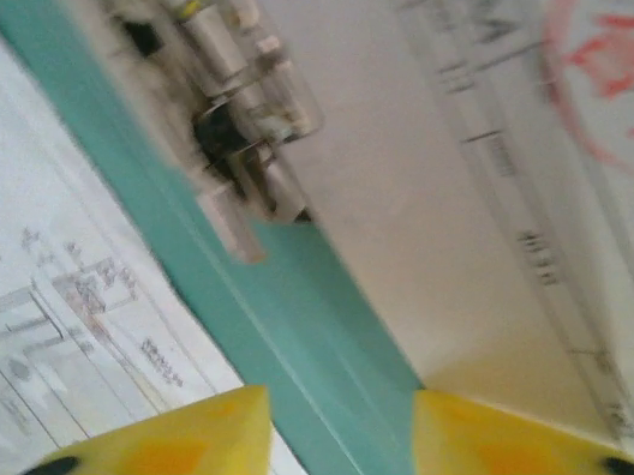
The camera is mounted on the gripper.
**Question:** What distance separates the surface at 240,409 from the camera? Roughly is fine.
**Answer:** approximately 8 cm

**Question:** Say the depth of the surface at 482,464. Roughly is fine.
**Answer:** approximately 6 cm

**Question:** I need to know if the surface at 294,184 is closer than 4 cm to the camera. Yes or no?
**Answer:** no

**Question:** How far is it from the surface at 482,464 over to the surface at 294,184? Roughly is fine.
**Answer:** approximately 5 cm

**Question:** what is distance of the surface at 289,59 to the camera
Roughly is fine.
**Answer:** approximately 6 cm

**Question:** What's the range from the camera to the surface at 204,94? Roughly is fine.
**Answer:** approximately 7 cm

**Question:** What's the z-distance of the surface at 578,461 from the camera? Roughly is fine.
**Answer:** approximately 6 cm

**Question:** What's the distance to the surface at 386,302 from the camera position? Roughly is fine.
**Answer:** approximately 8 cm

